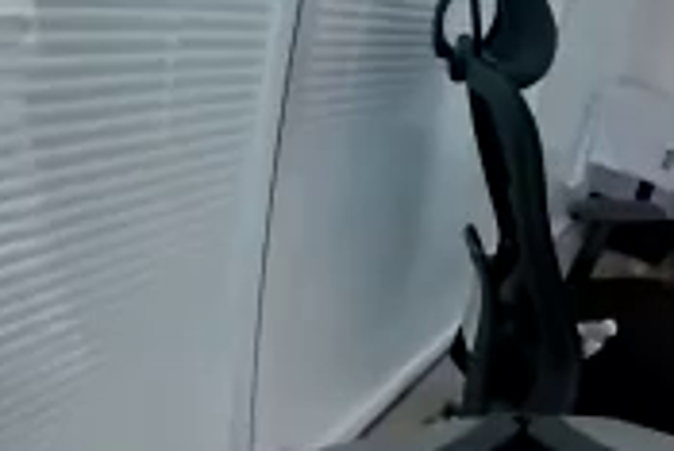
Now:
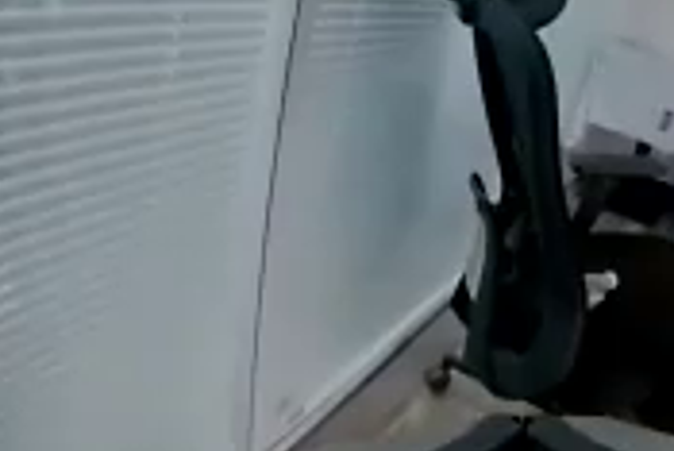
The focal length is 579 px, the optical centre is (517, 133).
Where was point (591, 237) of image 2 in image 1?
[591, 283]
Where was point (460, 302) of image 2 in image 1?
[458, 351]
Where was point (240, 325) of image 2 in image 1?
[237, 369]
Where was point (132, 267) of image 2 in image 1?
[128, 312]
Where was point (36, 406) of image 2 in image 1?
[32, 448]
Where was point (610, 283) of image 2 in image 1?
[608, 330]
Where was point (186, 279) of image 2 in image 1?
[182, 324]
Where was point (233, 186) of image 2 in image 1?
[229, 232]
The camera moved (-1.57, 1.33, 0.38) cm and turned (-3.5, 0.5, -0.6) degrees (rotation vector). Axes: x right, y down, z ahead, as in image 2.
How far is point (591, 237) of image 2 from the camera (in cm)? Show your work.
Match in image 1: (591, 283)
Lens distortion: small
Corrected for the turn = (591, 283) rotated by (3.5, -0.5, 0.6) degrees = (584, 246)
Shift in y = 246 - 237 = 9 px, too small to triangulate
Depth by eye ≈ 127.7 cm
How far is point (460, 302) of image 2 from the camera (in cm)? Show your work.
Match in image 1: (458, 351)
Lens distortion: too large to triangulate
Depth by eye ≈ 108.5 cm
